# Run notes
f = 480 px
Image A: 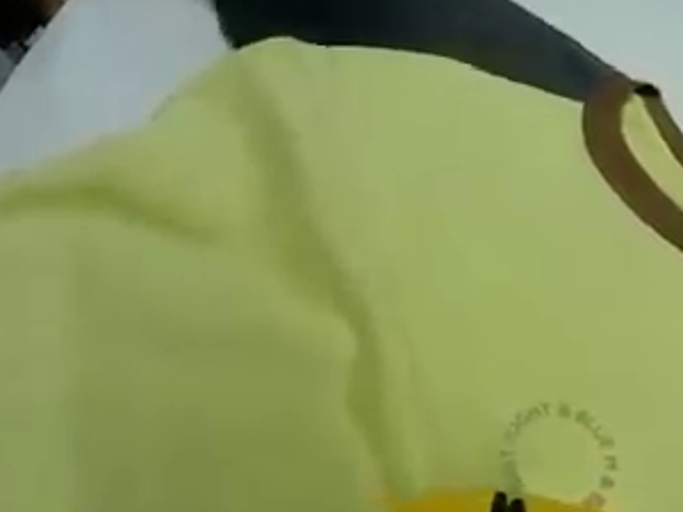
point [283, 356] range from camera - 5.8 inches
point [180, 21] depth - 12.4 inches
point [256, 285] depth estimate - 6.6 inches
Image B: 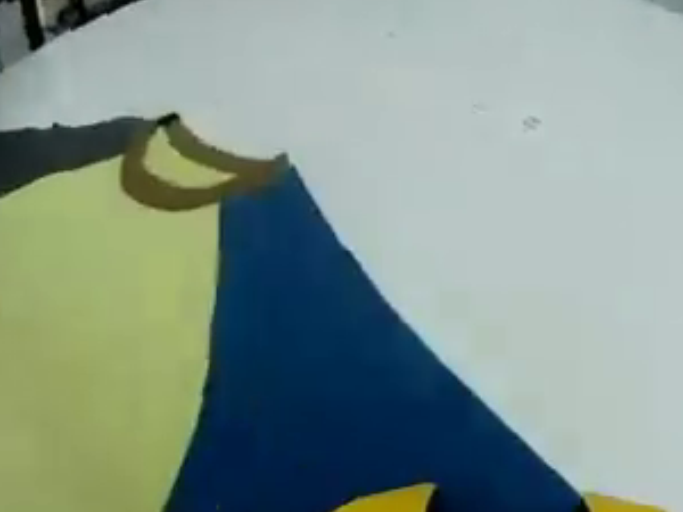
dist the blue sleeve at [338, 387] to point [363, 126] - 7.6 inches
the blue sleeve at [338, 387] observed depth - 7.1 inches
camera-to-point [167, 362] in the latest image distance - 7.7 inches
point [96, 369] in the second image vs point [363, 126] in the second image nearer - Point [96, 369] in the second image
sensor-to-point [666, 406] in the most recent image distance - 6.2 inches
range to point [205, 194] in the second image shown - 10.7 inches
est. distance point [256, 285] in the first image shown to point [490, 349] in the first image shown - 3.2 inches
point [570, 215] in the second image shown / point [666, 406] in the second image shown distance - 4.8 inches
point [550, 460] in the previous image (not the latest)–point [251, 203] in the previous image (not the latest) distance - 5.5 inches
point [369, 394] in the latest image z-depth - 7.0 inches
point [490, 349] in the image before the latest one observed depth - 5.4 inches
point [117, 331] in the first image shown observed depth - 6.4 inches
